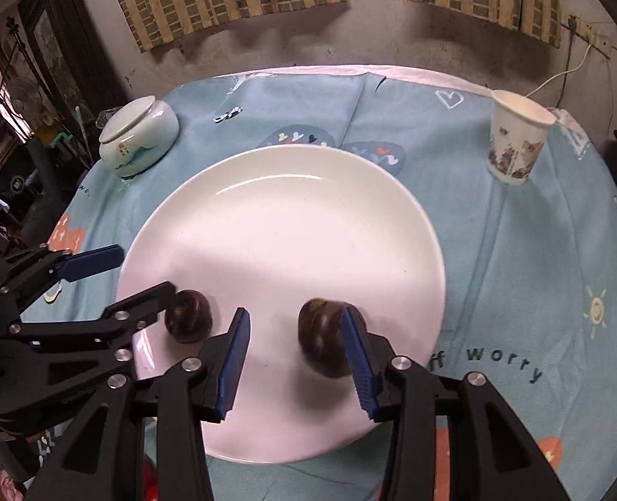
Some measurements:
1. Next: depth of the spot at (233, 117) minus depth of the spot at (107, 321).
Approximately 9.3 inches
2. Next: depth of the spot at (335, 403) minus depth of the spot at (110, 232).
Approximately -5.0 inches
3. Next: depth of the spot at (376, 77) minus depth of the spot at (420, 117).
Approximately 2.1 inches
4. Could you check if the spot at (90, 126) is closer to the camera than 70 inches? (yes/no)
Yes
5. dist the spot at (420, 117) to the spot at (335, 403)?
Approximately 12.1 inches
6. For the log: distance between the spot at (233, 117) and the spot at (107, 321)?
Approximately 12.9 inches
